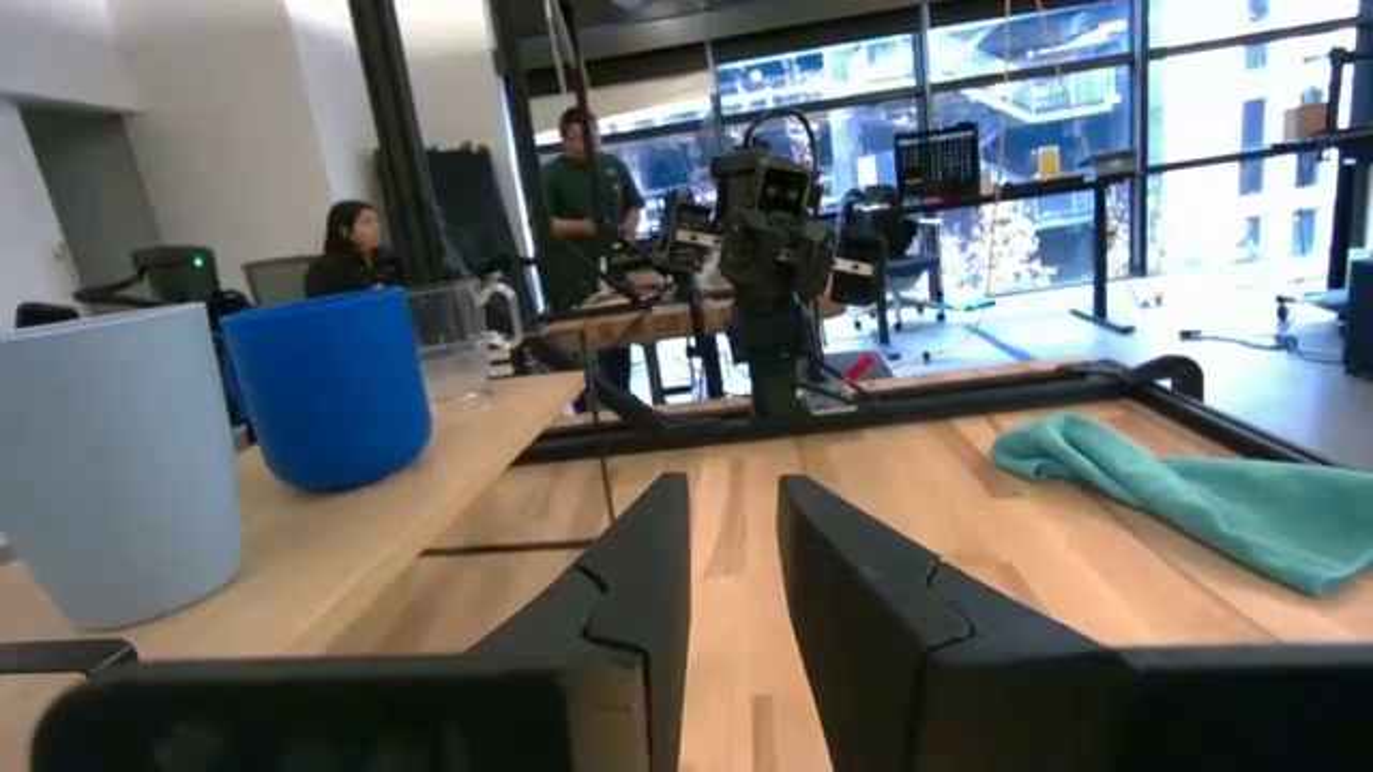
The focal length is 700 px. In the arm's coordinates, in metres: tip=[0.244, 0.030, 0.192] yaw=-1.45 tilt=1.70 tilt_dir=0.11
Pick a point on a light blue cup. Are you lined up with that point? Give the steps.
Light blue cup: pixel (119, 464)
Spot straight below the gripper: below the image
Gap right in the image ≈ -0.192 m
Gap up in the image ≈ 0.104 m
Image right, in the arm's axes = (cos(yaw), sin(yaw)) = (cos(-1.45), sin(-1.45)) = (0.121, -0.993)
Image up, in the arm's axes = (-sin(yaw), cos(yaw)) = (0.993, 0.121)
Move = gap right * image right + gap up * image up = -0.192 * (0.121, -0.993) + 0.104 * (0.993, 0.121) = (0.080, 0.203) m
New position = tip + move = (0.244, 0.030) + (0.080, 0.203) = (0.324, 0.233) m
Distance to move = sqrt(0.080^2 + 0.203^2) = 0.218 m
Lined up (within 0.02 m)? 0.218 >= 0.02, so no
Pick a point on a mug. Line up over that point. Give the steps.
Mug: pixel (325, 387)
Spot straight below the gripper: below the image
Gap right in the image ≈ -0.179 m
Gap up in the image ≈ 0.208 m
Image right, in the arm's axes = (cos(yaw), sin(yaw)) = (cos(-1.45), sin(-1.45)) = (0.121, -0.993)
Image up, in the arm's axes = (-sin(yaw), cos(yaw)) = (0.993, 0.121)
Move = gap right * image right + gap up * image up = -0.179 * (0.121, -0.993) + 0.208 * (0.993, 0.121) = (0.185, 0.203) m
New position = tip + move = (0.244, 0.030) + (0.185, 0.203) = (0.429, 0.233) m
Distance to move = sqrt(0.185^2 + 0.203^2) = 0.275 m
Lined up before the move (within 0.02 m)? 0.275 >= 0.02, so no
